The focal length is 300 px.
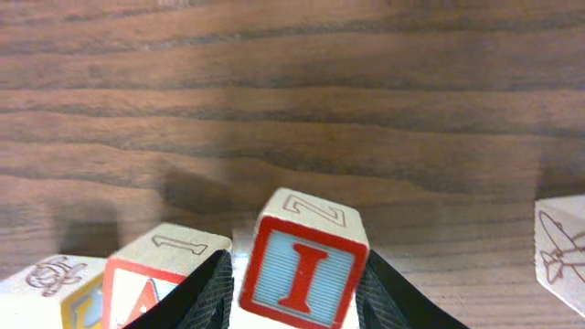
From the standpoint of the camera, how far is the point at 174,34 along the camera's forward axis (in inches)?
4.12

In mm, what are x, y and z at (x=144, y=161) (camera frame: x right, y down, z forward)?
(-55, -1, 113)

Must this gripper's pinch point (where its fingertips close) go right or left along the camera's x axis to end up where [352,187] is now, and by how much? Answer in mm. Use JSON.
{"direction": "right", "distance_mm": 22}

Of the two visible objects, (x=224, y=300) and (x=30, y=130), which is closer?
(x=224, y=300)

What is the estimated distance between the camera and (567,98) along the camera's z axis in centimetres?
9.3

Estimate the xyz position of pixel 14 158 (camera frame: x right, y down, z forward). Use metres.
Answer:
(-0.112, -0.002, 0.120)

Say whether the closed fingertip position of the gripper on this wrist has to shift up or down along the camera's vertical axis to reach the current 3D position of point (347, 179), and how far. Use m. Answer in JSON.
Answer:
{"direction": "up", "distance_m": 0.029}

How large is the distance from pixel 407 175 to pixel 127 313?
0.319 feet

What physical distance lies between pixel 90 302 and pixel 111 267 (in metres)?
0.03

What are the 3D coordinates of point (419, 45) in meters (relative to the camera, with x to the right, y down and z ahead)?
(0.042, -0.038, 0.096)

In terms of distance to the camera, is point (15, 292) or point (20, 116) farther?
point (20, 116)

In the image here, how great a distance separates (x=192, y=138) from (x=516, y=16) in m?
0.11

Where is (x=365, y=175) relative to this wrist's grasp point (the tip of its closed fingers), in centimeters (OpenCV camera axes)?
(2.6, -3.0, 0.9)

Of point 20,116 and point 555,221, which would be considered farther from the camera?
point 20,116

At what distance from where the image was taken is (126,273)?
3.29 inches

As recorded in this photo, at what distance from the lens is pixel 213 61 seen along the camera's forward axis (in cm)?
10.4

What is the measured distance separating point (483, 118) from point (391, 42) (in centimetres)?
3.9

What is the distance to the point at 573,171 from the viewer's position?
0.10m

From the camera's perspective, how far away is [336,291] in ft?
0.25

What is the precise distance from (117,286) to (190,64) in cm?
7.5

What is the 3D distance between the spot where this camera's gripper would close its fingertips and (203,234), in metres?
0.04

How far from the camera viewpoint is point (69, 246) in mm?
122

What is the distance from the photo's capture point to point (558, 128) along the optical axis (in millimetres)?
94

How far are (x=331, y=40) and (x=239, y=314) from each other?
108 mm

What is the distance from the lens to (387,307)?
65 millimetres
